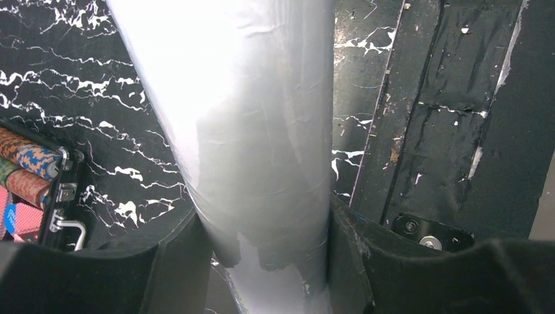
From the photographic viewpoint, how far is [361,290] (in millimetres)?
77

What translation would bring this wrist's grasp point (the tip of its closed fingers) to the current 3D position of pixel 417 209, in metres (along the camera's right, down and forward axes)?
(0.149, 0.032, 0.135)

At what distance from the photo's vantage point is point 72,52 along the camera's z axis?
0.439m

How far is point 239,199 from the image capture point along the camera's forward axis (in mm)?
82

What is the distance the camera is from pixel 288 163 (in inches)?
3.02

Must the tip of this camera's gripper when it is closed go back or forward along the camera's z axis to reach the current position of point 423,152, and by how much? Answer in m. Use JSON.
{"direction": "forward", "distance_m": 0.135}

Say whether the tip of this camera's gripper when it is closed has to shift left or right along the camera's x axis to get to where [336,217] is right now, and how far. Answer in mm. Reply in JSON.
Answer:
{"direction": "right", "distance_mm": 26}

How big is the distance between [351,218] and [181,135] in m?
0.064

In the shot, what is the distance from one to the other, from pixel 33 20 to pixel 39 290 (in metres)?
0.619

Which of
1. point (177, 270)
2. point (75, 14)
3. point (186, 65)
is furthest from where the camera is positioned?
point (75, 14)

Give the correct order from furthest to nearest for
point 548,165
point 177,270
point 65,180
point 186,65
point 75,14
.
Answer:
point 75,14, point 65,180, point 548,165, point 177,270, point 186,65

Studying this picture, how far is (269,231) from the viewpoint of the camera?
0.089m

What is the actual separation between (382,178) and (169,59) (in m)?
0.276

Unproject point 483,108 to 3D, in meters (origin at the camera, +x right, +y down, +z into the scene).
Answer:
(0.200, -0.048, 0.265)

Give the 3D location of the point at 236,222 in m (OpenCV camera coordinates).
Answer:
(-0.011, 0.019, 0.088)

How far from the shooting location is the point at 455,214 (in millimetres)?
271

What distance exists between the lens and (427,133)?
28.4cm

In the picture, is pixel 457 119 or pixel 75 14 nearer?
pixel 457 119

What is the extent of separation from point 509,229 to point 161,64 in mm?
320

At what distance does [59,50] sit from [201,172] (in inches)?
20.51

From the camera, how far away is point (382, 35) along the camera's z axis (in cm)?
29.3

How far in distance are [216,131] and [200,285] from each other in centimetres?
7.1

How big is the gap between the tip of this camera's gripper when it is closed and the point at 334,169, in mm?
174

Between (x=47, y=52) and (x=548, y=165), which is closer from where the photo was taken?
(x=548, y=165)

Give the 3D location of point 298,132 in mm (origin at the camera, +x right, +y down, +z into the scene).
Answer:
(7, -7, 73)

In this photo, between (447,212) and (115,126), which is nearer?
(447,212)

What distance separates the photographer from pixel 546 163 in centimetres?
24.7
